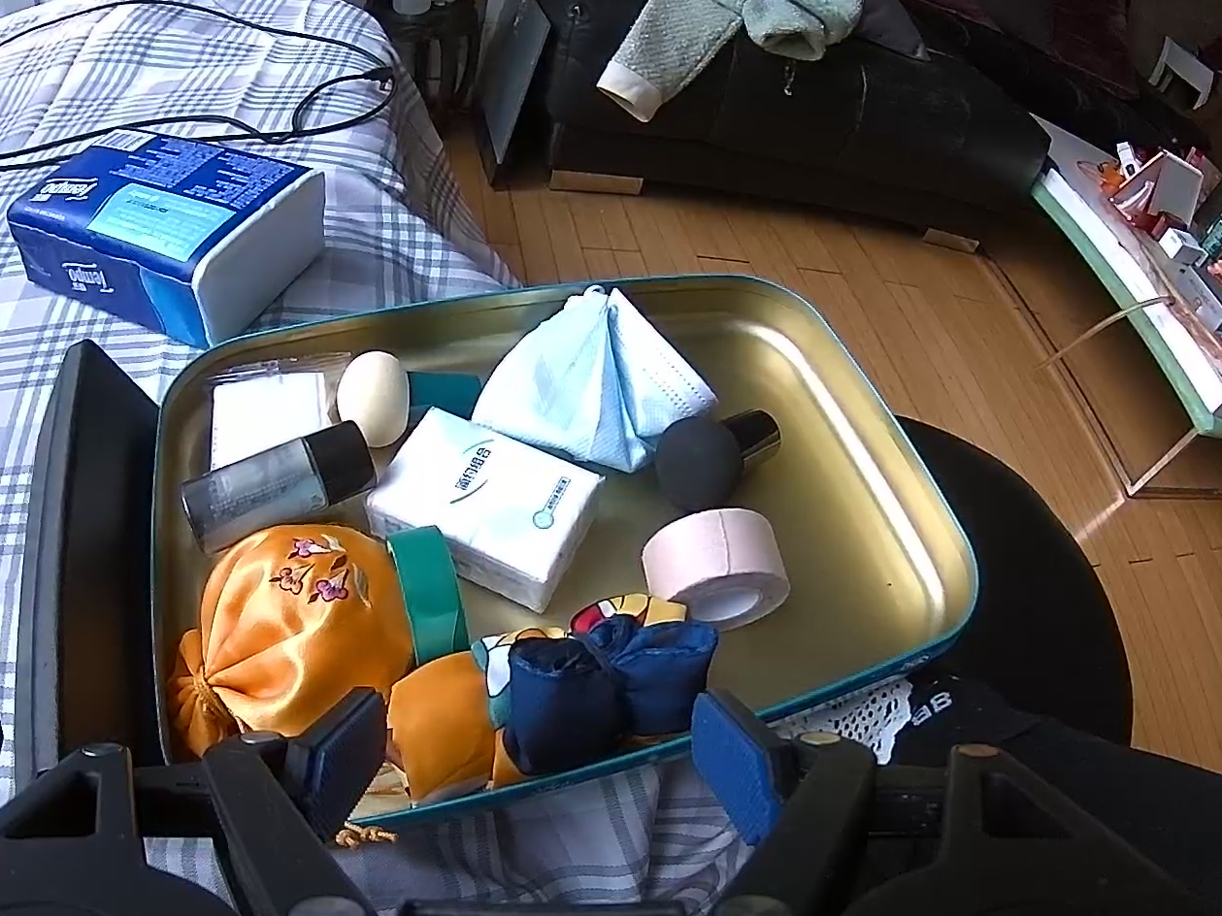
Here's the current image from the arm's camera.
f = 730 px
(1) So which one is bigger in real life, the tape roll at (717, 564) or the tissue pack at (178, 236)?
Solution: the tissue pack
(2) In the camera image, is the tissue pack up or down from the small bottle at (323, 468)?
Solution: up
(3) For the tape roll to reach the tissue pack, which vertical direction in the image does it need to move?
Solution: up
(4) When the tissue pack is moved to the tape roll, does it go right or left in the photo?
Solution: right
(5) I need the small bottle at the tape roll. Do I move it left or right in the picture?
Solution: right
